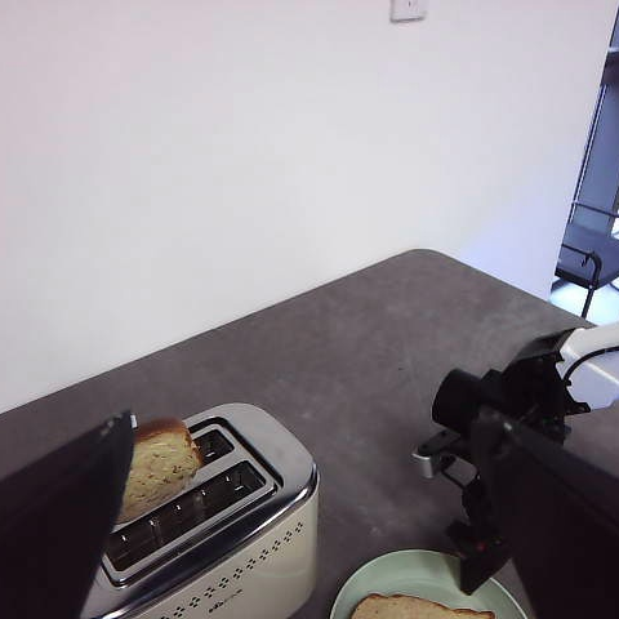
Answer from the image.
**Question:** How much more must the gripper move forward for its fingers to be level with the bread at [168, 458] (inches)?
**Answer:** 13.0 inches

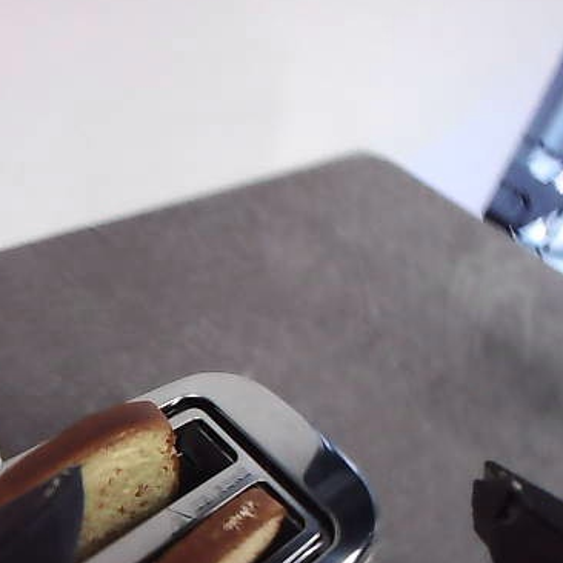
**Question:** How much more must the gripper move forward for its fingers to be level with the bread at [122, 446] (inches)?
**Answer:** 7.1 inches

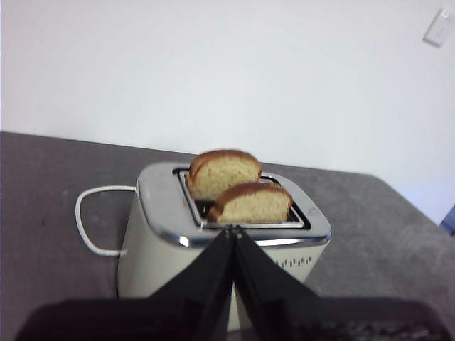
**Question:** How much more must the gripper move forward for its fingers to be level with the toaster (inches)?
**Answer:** 6.8 inches

